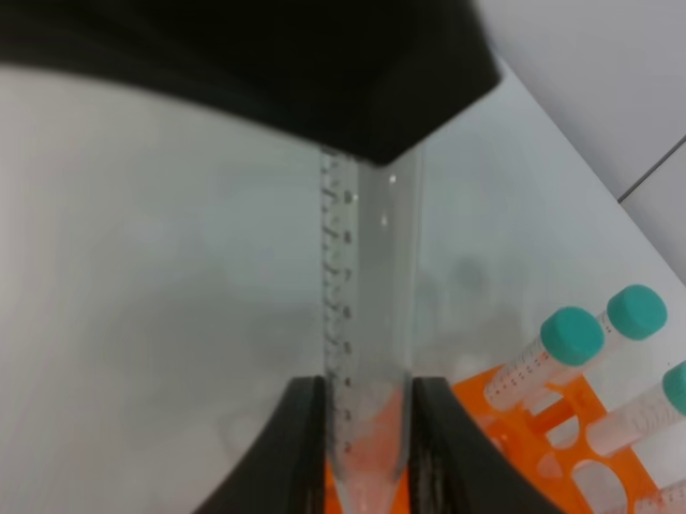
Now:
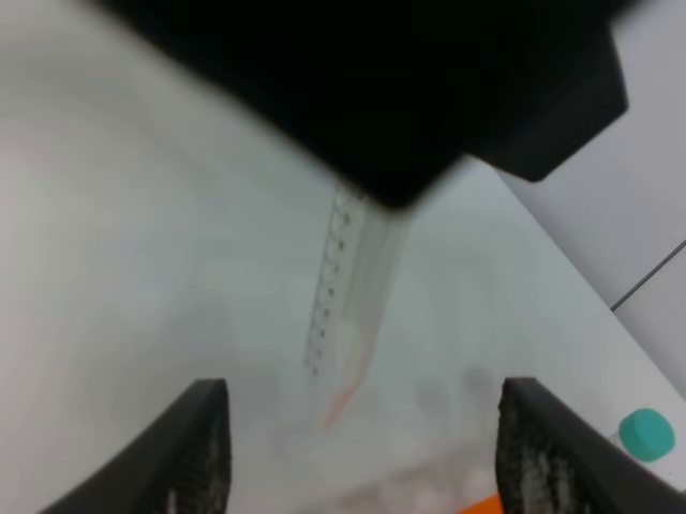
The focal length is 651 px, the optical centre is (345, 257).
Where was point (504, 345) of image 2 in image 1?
[500, 235]
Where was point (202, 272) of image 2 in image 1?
[177, 156]
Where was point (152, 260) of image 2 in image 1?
[123, 143]
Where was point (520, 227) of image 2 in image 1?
[524, 114]
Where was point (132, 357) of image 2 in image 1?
[102, 241]
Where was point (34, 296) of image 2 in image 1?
out of view
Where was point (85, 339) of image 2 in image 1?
[51, 222]
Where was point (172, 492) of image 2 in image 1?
on the gripper
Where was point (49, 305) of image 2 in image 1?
[13, 187]
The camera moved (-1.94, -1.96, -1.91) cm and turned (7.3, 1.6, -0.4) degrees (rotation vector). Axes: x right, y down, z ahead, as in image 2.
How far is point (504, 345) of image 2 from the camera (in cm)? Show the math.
Match in image 1: (500, 235)
Lens distortion: small
With the camera's turn undone = (500, 235) rotated by (-7.3, -1.6, 0.4) degrees = (481, 319)
Shift in y = 319 - 345 = -26 px
Pixels from centre = 319 - 257 = 62 px
Depth = (focal length * move down - pixels from centre * move ahead) / shift = (651 * (-1.96) - 62 * (-1.91)) / (-26) = (-1275.96 - (-118.42)) / (-26) = -1157.54 / (-26) = 44.5 cm
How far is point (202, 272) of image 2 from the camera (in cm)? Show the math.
Match in image 1: (177, 156)
Lens distortion: small
With the camera's turn undone = (177, 156) rotated by (-7.3, -1.6, 0.4) degrees = (160, 238)
Shift in x = 160 - 202 = -42 px
Pixels from centre = 160 - 345 = -185 px
Depth = (focal length * move right - pixels from centre * move ahead) / shift = (651 * (-1.94) - (-185) * (-1.91)) / (-42) = (-1262.94 - 353.35) / (-42) = -1616.29 / (-42) = 38.5 cm
